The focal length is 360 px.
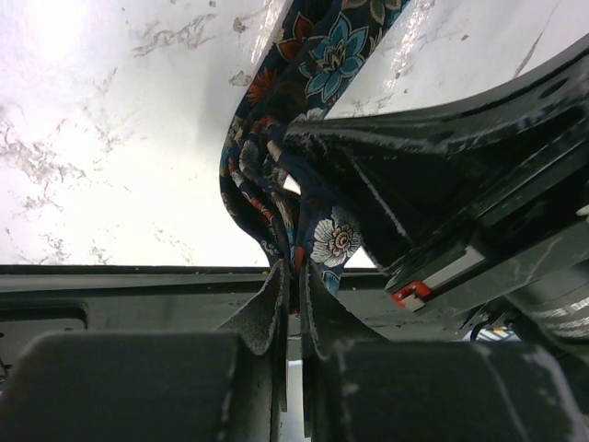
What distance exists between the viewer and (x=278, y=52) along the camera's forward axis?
174 mm

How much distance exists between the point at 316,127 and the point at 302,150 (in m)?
0.013

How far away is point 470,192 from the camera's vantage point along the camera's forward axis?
11.7 centimetres

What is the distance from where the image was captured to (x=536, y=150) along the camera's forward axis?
9.4 centimetres

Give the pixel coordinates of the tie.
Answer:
(322, 55)

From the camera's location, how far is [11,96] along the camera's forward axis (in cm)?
15.9

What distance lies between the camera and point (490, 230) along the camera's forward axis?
0.373ft

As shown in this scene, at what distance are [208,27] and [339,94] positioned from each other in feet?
0.234

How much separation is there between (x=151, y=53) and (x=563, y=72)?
159 mm

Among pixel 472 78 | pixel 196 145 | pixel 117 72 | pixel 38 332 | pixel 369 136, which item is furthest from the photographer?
pixel 38 332

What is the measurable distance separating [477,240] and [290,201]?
7.8 cm

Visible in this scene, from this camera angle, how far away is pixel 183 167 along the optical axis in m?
0.207

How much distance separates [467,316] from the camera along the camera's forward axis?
0.445m

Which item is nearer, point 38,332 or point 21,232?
point 21,232

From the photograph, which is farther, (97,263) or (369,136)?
(97,263)

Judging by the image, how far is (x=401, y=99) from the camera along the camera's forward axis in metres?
0.218

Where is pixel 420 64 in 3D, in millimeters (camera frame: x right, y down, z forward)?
(69, -90, 206)

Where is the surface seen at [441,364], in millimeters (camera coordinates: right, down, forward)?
(13, 13, 32)
